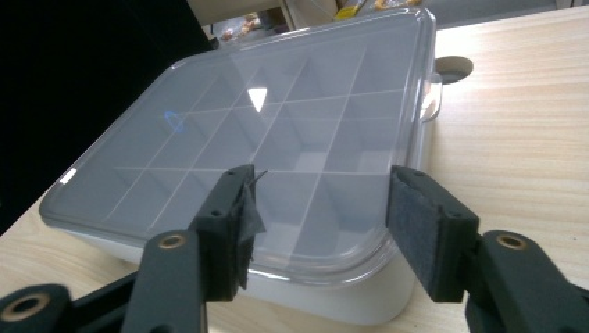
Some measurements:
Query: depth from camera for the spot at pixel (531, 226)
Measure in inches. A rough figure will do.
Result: 7
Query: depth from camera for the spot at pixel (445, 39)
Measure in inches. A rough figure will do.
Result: 13
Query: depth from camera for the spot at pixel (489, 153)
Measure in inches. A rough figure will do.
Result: 9
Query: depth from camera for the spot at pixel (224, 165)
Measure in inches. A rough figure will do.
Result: 10
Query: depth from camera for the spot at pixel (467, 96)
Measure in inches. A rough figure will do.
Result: 11
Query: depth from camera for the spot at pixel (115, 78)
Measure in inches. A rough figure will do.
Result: 42
